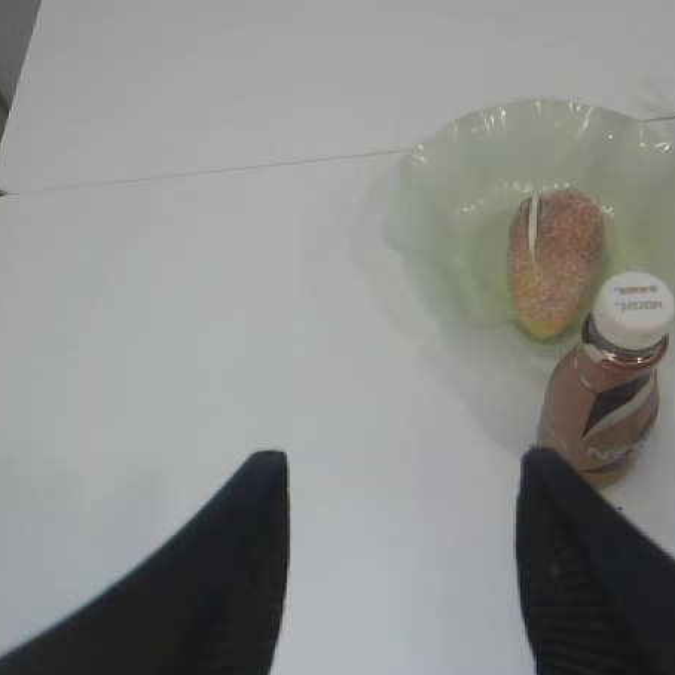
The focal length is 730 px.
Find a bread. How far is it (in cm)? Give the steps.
Location: (553, 259)
Edges: (556, 191), (556, 336)
Apparent span = 336 - 191 = 145 px
Physical span ≈ 9.9 cm
Distance = focal length × physical span / apparent span = 730 × 9.9 / 145 = 49.8 cm
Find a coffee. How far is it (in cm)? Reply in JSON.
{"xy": [610, 378], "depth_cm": 33.7}
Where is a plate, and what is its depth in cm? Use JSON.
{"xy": [479, 183], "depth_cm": 55.6}
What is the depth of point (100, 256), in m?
0.569
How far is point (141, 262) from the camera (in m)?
0.561
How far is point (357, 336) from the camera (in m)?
0.507
